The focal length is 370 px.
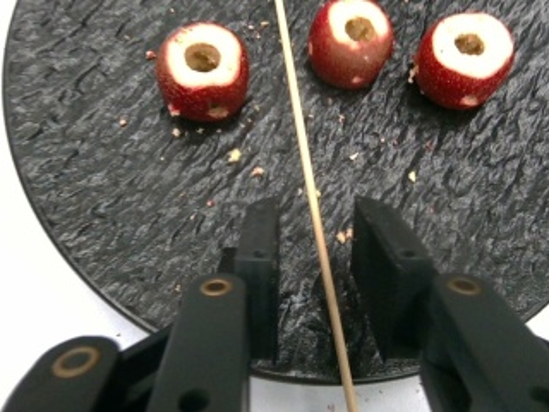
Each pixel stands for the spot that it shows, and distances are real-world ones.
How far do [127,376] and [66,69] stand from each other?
106mm

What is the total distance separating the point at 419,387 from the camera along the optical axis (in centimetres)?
12.2

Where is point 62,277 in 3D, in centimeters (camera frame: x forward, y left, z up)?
(12.6, 7.2, -2.4)

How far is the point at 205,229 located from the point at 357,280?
49mm

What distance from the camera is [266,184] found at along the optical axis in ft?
0.41

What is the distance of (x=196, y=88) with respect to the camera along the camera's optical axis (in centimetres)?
11.1

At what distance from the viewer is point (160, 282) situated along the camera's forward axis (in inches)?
4.25

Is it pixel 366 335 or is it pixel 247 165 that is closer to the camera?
pixel 366 335

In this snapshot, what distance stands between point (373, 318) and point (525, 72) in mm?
114

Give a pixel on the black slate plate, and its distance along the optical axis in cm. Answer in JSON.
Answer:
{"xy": [517, 196], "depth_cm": 12.2}

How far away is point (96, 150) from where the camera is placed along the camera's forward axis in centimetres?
11.9

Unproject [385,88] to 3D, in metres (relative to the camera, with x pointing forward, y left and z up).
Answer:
(0.138, -0.041, 0.044)

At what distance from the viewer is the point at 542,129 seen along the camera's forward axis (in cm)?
12.8

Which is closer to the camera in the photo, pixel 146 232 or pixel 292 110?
pixel 146 232

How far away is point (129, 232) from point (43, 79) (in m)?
0.06

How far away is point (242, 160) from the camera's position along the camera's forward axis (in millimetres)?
128

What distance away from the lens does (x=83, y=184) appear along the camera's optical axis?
0.11m

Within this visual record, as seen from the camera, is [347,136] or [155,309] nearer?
[155,309]
